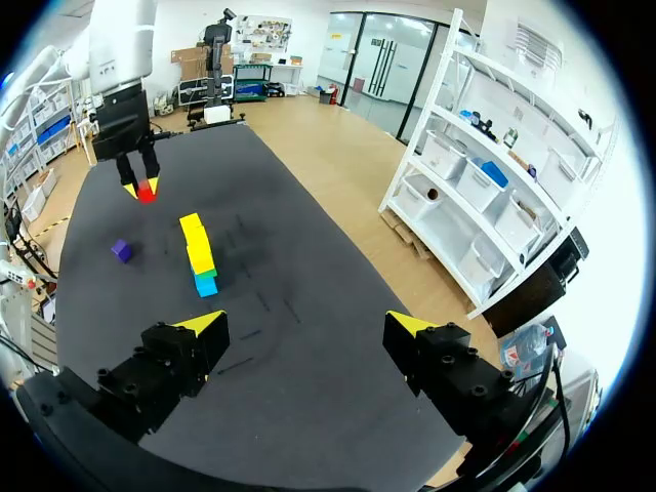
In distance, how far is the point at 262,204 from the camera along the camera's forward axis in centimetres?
47.3

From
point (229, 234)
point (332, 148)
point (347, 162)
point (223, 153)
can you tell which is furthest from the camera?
point (332, 148)

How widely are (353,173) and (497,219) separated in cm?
134.9

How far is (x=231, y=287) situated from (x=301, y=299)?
11.8 cm

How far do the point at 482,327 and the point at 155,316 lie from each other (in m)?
1.78

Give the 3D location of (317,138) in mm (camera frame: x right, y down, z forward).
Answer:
(35, -1154, 2322)

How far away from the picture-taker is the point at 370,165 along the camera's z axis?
84.91 inches

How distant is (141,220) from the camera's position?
37.3 centimetres

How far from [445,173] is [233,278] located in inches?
51.85

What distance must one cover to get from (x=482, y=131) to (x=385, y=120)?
7.685 ft

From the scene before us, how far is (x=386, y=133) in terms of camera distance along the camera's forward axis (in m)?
2.98

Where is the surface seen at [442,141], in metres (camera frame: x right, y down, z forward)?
(0.768, -0.581, 1.042)

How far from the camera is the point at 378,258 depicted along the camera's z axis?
1381mm

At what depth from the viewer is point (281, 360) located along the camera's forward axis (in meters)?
0.27

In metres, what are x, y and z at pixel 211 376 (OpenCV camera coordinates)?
(-0.143, 0.193, 0.233)

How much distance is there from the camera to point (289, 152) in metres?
2.02

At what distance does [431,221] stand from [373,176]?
0.78 metres

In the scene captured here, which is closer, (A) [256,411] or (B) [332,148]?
(A) [256,411]

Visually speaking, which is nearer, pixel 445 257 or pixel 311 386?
pixel 311 386

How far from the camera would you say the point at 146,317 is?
0.26 m

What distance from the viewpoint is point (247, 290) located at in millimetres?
335

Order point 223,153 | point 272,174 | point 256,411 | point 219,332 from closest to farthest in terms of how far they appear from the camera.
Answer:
point 219,332, point 256,411, point 272,174, point 223,153

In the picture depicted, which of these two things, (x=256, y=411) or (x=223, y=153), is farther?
(x=223, y=153)
